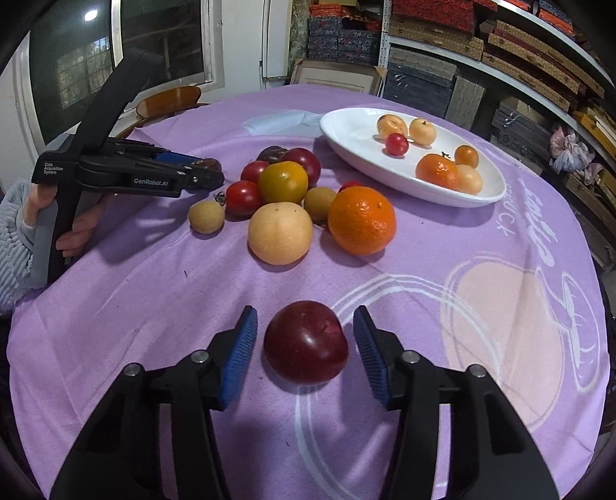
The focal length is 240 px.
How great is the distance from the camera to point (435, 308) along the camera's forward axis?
14.1 centimetres

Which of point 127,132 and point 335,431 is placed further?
point 127,132

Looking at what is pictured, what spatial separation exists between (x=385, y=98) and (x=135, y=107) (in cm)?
144.0

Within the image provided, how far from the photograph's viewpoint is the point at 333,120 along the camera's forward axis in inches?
11.40

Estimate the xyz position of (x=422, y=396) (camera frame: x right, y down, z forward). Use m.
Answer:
(0.035, 0.042, 0.054)

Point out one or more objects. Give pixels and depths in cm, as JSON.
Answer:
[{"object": "dark red plum", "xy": [306, 342], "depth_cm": 9.4}]

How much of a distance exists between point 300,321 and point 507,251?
23.0 centimetres

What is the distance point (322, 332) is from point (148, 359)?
0.354ft

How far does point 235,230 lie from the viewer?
181 mm

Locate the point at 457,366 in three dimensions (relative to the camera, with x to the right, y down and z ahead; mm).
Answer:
(97, 71, 113)

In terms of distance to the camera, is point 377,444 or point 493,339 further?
point 493,339

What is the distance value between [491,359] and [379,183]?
0.196 metres

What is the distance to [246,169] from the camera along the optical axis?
20.0cm

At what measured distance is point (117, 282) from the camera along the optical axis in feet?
0.473

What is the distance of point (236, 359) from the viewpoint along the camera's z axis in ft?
0.260

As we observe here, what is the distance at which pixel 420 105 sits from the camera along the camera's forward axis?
1041 millimetres

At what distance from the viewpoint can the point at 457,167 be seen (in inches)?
8.42

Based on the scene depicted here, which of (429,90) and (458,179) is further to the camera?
(429,90)
